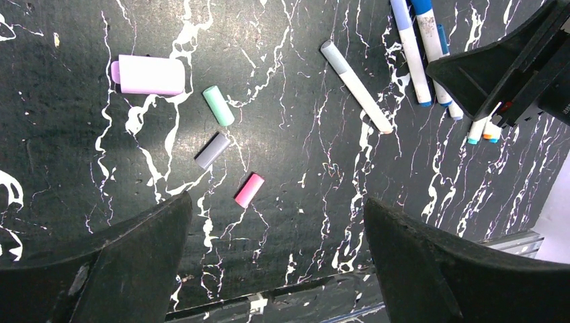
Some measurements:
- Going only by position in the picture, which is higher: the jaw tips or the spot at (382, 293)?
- the jaw tips
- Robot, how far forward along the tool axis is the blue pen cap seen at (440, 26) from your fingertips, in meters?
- approximately 0.219 meters
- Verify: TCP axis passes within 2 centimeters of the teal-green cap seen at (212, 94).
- no
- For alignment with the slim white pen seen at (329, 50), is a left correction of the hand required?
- no
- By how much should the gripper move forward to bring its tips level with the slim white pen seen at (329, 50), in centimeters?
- approximately 15.2 centimeters
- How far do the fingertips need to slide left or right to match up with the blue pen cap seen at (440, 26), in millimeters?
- right: 166 millimeters
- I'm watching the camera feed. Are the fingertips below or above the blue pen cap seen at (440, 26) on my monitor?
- below
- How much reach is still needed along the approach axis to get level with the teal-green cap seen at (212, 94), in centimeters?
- approximately 9.9 centimeters
